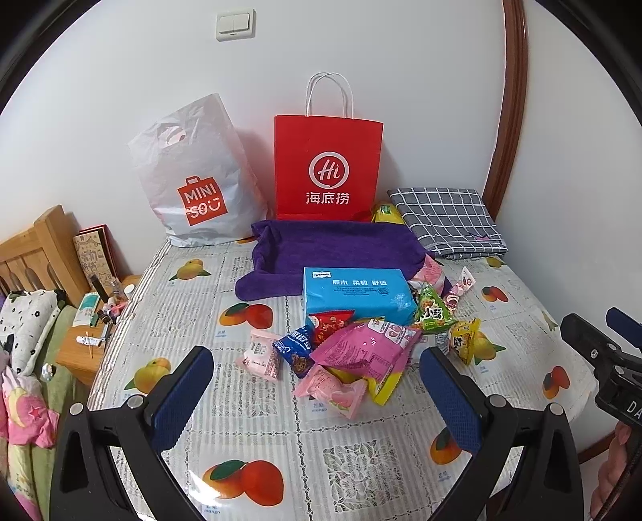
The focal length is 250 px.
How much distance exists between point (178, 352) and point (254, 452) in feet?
0.574

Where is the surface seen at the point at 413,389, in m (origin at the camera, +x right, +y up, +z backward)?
(0.121, -0.139, -0.270)

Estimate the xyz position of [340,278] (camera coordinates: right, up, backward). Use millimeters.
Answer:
(34, 0, -349)

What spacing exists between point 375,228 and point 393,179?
0.182 m

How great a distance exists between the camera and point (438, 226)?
22.14 inches

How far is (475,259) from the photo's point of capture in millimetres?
535

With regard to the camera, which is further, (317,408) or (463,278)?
(463,278)

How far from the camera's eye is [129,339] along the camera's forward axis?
296 millimetres

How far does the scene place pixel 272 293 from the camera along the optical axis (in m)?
0.393

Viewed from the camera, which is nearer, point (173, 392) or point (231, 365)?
point (173, 392)

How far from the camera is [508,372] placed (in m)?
0.276

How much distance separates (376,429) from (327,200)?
0.452 metres

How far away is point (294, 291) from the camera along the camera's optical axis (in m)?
0.398

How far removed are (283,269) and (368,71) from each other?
0.509 m

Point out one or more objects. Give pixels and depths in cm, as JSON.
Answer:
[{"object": "blue tissue pack", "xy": [356, 290], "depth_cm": 33.0}, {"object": "white plastic Miniso bag", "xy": [192, 176], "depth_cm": 40.5}, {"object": "rumpled purple towel", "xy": [332, 250], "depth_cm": 51.2}]

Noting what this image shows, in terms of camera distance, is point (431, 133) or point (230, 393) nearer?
point (230, 393)

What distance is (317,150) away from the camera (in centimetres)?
45.2

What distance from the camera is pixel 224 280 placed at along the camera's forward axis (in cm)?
42.1
